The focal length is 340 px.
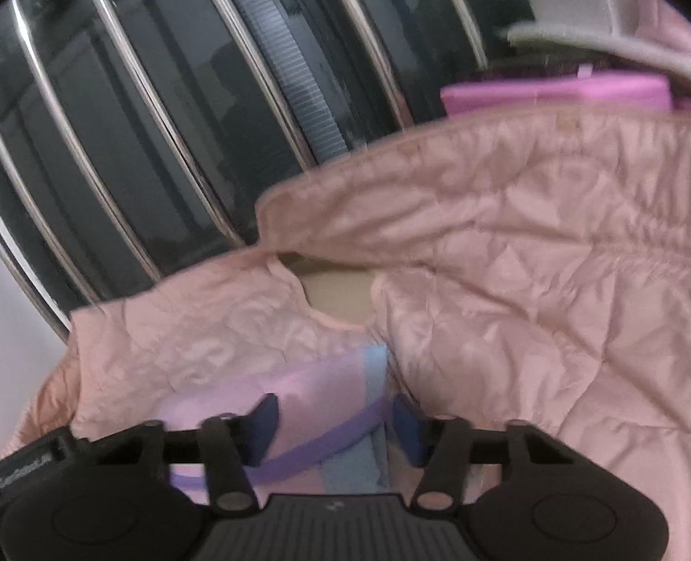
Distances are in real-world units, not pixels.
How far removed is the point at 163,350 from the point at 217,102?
0.315 meters

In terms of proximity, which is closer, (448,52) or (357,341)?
(357,341)

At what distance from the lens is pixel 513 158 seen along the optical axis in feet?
0.593

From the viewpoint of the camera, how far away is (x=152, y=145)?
38.3cm

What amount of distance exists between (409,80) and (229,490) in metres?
0.447

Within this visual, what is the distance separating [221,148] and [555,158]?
1.234 ft

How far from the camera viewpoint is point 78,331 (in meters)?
0.369

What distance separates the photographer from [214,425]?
0.081 meters

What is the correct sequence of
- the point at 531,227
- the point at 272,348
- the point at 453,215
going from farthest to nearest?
the point at 272,348, the point at 453,215, the point at 531,227

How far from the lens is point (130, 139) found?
371 mm

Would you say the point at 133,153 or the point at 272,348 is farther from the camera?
the point at 133,153

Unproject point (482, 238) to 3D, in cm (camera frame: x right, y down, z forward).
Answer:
(9.4, -3.1, 22.4)

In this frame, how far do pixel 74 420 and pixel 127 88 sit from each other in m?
0.452

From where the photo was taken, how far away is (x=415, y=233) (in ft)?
0.812

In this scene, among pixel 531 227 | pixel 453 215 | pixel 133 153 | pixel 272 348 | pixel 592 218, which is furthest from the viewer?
pixel 133 153

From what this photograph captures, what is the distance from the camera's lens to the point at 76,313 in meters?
0.378

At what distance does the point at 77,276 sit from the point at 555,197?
598 mm

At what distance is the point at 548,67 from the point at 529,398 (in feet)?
0.892

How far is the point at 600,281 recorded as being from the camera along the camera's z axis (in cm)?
15.6

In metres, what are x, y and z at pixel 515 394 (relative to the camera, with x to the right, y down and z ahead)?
(0.085, 0.054, 0.148)

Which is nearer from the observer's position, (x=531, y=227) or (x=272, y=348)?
(x=531, y=227)

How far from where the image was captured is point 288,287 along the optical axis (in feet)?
1.138

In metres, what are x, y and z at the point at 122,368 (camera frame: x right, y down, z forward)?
(-0.293, 0.107, 0.368)
